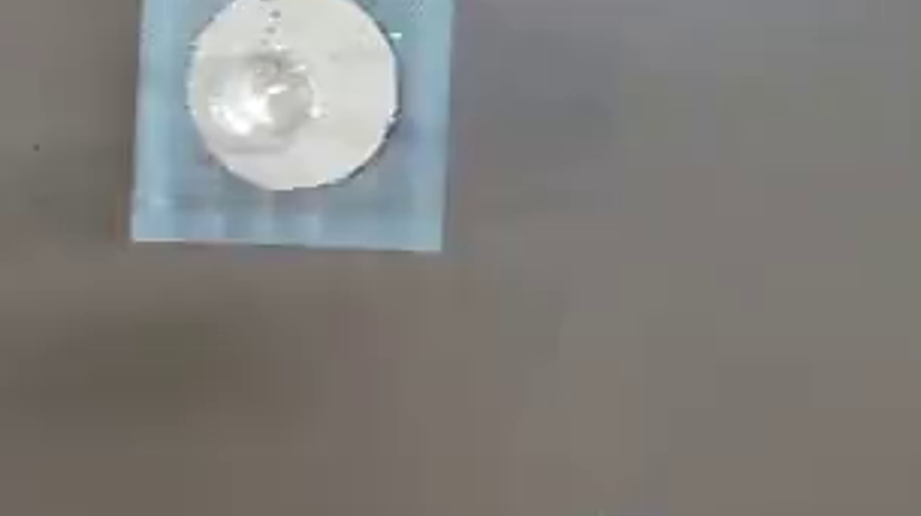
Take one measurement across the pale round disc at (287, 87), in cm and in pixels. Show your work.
Physical span ~ 8.3 cm
Endpoints: (188, 87), (397, 87)
Span in pixels = 397 - 188 = 209 px
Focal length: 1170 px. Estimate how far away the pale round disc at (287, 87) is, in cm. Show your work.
Depth = focal length * physical span / span in pixels = 1170 * 8.3 / 209 = 46.5 cm
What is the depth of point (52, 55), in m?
0.597
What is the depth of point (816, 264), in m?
0.591
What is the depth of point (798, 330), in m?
0.594
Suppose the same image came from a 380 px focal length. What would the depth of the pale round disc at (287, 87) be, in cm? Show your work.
Depth = focal length * physical span / span in pixels = 380 * 8.3 / 209 = 15.1 cm
